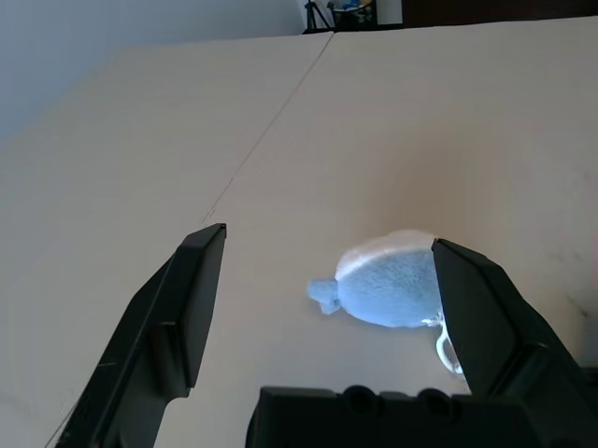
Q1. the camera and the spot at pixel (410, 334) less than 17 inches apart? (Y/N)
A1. Y

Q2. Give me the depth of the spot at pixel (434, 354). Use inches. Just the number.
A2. 10.1

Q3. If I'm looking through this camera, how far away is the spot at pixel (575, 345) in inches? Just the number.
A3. 9.5

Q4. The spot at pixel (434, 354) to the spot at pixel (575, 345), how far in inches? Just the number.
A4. 3.6

